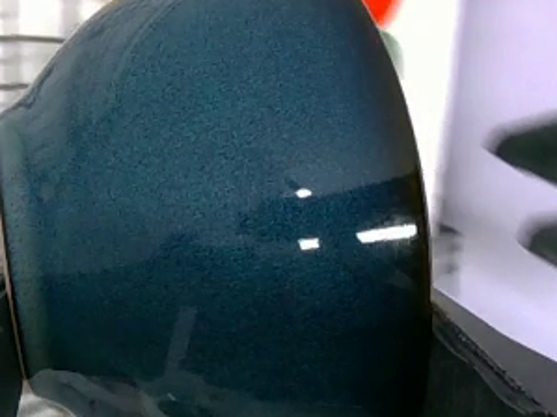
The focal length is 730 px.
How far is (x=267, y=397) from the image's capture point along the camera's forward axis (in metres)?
0.12

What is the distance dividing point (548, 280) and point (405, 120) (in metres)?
0.84

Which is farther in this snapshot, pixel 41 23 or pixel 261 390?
pixel 41 23

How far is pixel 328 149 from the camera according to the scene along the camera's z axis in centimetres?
11.4

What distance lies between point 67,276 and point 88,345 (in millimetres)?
12

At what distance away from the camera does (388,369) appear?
0.389ft

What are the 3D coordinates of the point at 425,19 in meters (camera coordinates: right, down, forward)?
(0.162, -0.209, 0.812)

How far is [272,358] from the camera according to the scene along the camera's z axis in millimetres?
114

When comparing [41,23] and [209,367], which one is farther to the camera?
[41,23]

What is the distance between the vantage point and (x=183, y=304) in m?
0.11

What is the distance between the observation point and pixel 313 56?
0.393 feet

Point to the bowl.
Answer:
(213, 200)

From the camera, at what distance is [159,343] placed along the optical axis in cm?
11.6

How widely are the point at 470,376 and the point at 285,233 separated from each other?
33 millimetres

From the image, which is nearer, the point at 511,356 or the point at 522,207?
the point at 511,356

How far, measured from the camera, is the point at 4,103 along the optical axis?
1.554ft

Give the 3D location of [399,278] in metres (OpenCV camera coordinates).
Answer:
(0.019, 0.011, 0.116)
